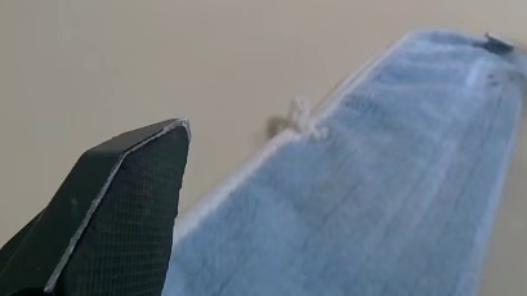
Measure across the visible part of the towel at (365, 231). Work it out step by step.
Actual size ≈ 12.2 cm
Edge pixels: (213, 194), (482, 260)
Size in the image = sqrt((482 - 213)^2 + (260 - 194)^2) = 277 px
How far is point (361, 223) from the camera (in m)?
0.224
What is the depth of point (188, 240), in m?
0.200
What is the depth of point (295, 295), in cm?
18.5
